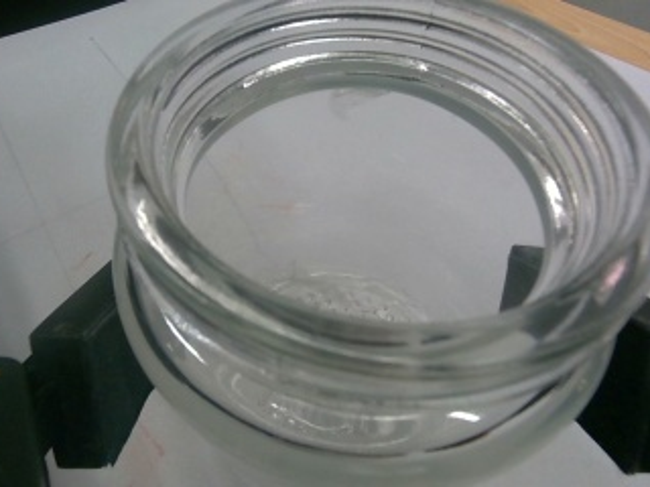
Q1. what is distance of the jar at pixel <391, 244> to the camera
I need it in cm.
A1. About 23.3cm from the camera.

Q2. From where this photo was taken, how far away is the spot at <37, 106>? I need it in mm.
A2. I'd say 303mm.

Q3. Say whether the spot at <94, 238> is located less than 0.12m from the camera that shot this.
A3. No.

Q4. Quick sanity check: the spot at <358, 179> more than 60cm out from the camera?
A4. No.

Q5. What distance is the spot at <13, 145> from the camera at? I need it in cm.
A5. Somewhere near 27.8cm.

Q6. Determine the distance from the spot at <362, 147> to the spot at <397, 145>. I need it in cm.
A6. Around 2.3cm.

